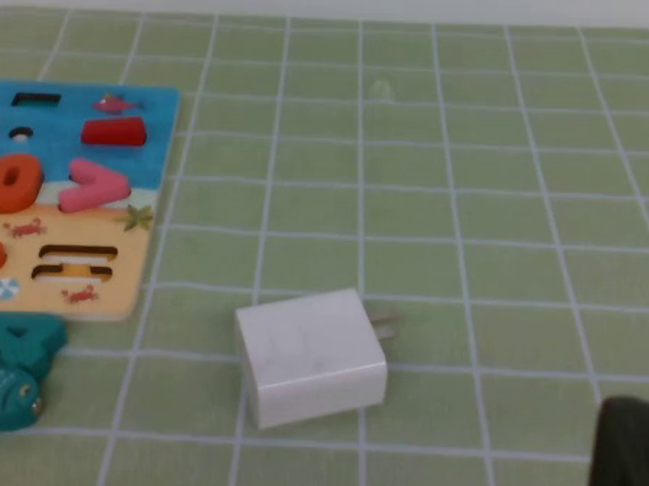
Question: what is distance of the spot at (x=206, y=283) to the camera
a: 8.7 inches b: 4.8 inches c: 28.3 inches d: 15.7 inches
Answer: d

Question: For this image, determine the depth of the white charger located at (x=310, y=356).
a: 9.5 inches b: 6.5 inches c: 13.7 inches
Answer: c

Question: ok so the spot at (x=72, y=152) and the spot at (x=401, y=439), which one is further away from the camera in this shot
a: the spot at (x=401, y=439) b: the spot at (x=72, y=152)
Answer: b

Question: Check whether the spot at (x=437, y=183) lies at a greater depth than the spot at (x=609, y=322).
a: Yes b: No
Answer: a

Question: Quick one: depth of the spot at (x=374, y=339)?
a: 29.1 inches b: 14.1 inches
Answer: b

Question: Check: the spot at (x=577, y=351) nearer than 30 inches to camera?
a: No b: Yes
Answer: b

